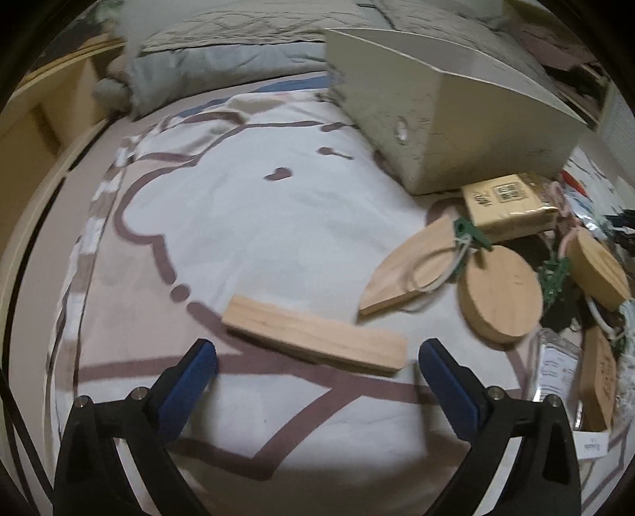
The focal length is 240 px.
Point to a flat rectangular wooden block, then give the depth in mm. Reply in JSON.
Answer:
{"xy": [316, 336], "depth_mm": 117}

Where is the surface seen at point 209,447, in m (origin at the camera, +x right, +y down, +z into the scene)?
(-0.052, 0.086, 0.088)

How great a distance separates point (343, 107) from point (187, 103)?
384 mm

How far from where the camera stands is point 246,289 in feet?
0.470

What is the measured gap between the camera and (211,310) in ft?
0.440

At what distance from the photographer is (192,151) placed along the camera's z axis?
0.234 metres

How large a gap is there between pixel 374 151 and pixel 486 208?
0.132m

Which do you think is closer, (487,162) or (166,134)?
(487,162)

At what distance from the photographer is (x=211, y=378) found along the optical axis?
0.363ft

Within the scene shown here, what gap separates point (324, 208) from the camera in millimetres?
181

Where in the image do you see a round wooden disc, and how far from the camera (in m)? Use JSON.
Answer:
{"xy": [500, 294], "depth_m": 0.120}

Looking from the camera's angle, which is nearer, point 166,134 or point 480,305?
point 480,305

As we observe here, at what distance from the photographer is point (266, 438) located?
3.75 inches

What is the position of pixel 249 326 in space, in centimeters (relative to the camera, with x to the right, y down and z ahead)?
(-3.3, 2.8, 12.0)

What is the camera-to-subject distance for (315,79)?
336 millimetres

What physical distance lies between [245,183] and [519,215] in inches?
8.72

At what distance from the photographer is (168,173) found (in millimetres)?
210

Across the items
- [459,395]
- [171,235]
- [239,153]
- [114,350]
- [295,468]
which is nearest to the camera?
[459,395]

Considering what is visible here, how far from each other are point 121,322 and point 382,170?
246mm
